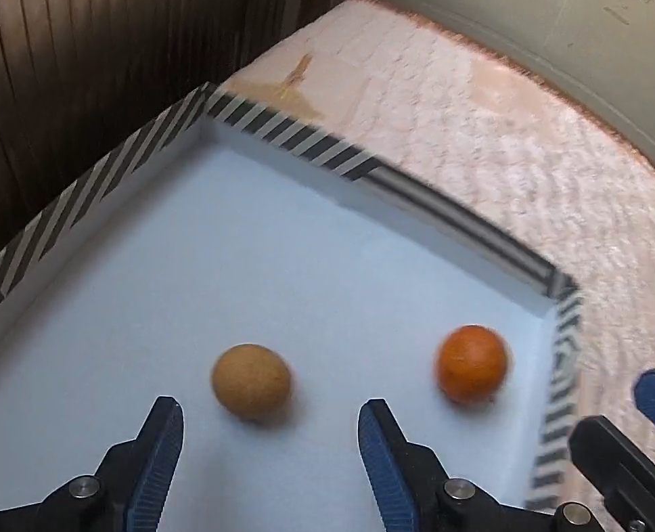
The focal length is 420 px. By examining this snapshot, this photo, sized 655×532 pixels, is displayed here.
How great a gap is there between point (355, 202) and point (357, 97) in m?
0.131

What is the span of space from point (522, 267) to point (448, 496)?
0.510 ft

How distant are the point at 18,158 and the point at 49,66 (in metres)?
0.073

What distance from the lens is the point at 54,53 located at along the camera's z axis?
0.228 meters

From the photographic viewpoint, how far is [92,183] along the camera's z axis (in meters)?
0.154

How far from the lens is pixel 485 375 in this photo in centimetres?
15.2

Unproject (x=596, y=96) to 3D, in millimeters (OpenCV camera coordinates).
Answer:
(499, -317, 600)

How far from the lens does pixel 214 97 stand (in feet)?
0.670

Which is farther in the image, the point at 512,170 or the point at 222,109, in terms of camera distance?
the point at 512,170

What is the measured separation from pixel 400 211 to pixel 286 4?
54.9 centimetres

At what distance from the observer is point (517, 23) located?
1.885ft

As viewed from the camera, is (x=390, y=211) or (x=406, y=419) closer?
(x=406, y=419)

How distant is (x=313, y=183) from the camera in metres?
0.220

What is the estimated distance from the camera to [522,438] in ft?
0.544

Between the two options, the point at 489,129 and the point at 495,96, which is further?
the point at 495,96

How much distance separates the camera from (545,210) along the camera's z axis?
0.286m

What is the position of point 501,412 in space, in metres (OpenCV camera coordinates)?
(0.084, 0.065, 0.175)
